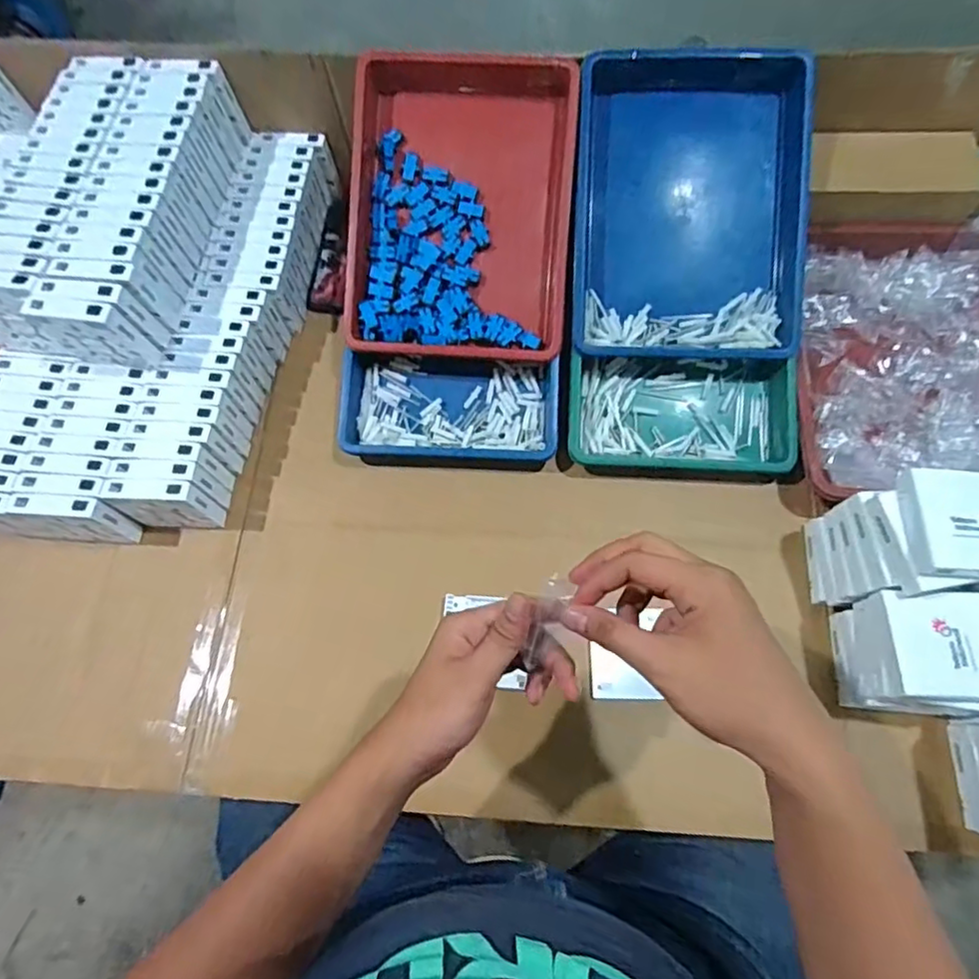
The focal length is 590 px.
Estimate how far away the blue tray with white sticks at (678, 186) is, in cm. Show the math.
Edge pixels: (691, 50), (693, 360)
Physical size: about 33.3 cm
Apparent size = sqrt((693 - 691)^2 + (360 - 50)^2) = 310 px
Depth = focal length * physical size / apparent size = 590 * 33.3 / 310 = 63.4 cm
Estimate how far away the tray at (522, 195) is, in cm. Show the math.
Edge pixels: (460, 54), (460, 359)
Physical size: about 33.6 cm
Apparent size = 359 - 54 = 305 px
Depth = focal length * physical size / apparent size = 590 * 33.6 / 305 = 65.0 cm
